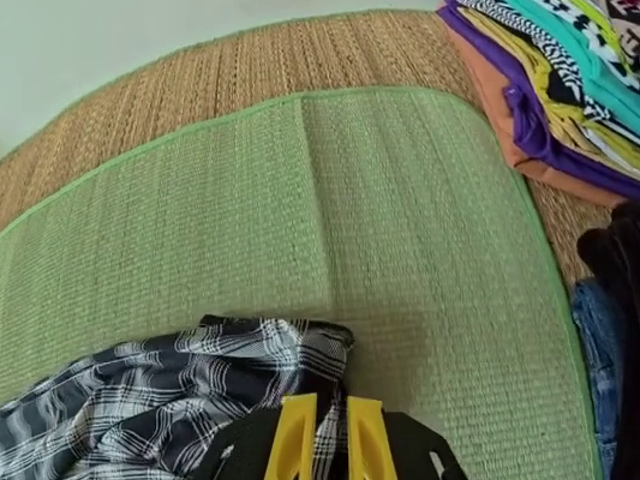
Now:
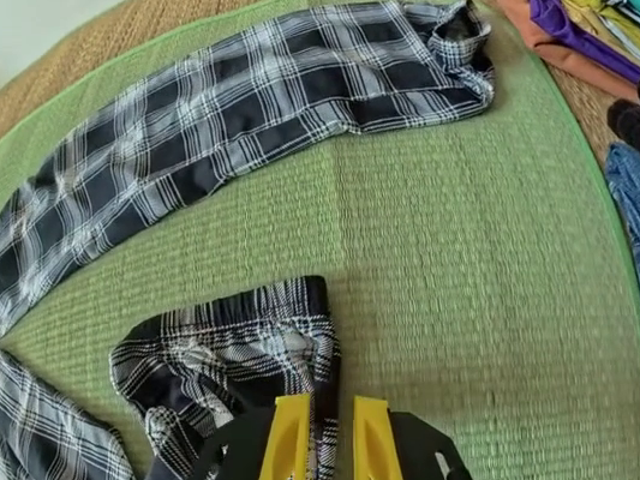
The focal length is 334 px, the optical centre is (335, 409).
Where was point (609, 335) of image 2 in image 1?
[561, 454]
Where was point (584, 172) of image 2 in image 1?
[550, 302]
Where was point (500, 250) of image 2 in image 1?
[471, 395]
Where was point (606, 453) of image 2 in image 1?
out of view
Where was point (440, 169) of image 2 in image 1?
[424, 321]
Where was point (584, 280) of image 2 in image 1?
[542, 410]
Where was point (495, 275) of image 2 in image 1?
[466, 418]
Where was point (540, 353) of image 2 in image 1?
[502, 477]
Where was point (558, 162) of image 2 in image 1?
[528, 297]
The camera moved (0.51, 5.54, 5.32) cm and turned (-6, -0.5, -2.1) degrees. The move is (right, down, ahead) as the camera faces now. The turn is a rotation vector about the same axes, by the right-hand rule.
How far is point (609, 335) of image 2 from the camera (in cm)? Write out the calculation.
In image 1: (561, 454)
Lens distortion: too large to triangulate
Depth by eye ≈ 14.4 cm
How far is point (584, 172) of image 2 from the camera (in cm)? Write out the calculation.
In image 1: (550, 302)
Lens distortion: too large to triangulate
Depth by eye ≈ 14.3 cm
